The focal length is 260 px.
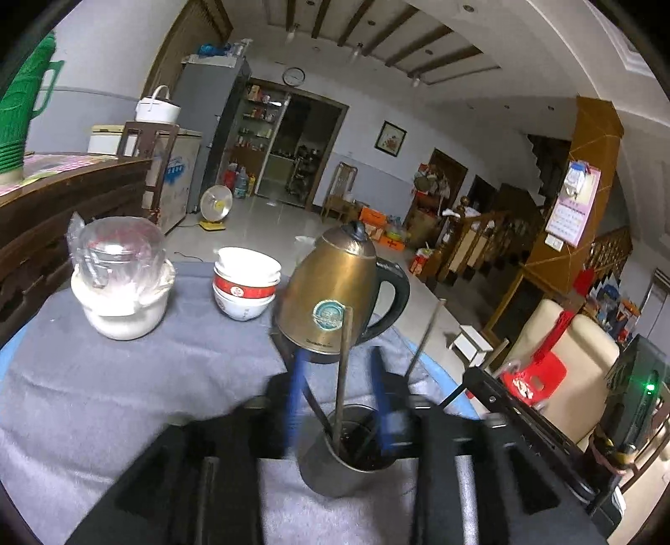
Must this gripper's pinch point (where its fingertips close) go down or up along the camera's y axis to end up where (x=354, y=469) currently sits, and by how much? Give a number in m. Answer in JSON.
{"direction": "down", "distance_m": 0.122}

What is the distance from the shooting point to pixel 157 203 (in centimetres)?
109.5

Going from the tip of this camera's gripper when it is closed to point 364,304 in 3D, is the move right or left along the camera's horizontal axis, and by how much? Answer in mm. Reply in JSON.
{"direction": "right", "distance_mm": 48}

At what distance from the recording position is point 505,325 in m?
1.941

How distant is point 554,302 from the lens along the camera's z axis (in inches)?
51.01

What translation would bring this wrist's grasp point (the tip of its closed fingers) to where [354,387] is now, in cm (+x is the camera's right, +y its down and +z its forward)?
(3.4, 12.9, 27.3)

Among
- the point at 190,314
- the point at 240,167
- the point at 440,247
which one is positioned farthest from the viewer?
the point at 240,167

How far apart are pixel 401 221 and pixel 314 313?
4815mm

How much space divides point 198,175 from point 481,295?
3320mm

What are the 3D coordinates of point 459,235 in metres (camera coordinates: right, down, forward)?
(1.499, -0.622, 2.789)

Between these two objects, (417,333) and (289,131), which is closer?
(417,333)

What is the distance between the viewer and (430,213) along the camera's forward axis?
462.7cm

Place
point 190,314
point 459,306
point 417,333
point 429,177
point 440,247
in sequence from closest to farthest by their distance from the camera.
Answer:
point 190,314 < point 417,333 < point 459,306 < point 440,247 < point 429,177

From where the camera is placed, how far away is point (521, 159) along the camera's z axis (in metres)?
3.694

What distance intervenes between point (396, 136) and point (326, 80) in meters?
1.609

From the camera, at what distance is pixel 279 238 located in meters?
2.679

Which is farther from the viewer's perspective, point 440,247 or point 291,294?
point 440,247

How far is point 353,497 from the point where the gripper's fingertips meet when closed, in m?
0.234

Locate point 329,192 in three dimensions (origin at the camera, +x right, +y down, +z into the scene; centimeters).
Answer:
(-8.3, -166.8, 431.1)

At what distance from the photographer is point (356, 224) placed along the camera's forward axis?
390 mm

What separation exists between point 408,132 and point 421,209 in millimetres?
1539

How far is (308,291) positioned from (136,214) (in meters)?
0.641

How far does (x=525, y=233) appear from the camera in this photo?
287.2cm

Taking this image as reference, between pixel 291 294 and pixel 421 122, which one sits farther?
pixel 421 122

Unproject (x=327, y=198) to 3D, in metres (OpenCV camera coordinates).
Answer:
(-0.120, -1.573, 4.338)

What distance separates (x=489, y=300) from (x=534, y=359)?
1.343m

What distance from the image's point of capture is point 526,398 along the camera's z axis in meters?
1.069
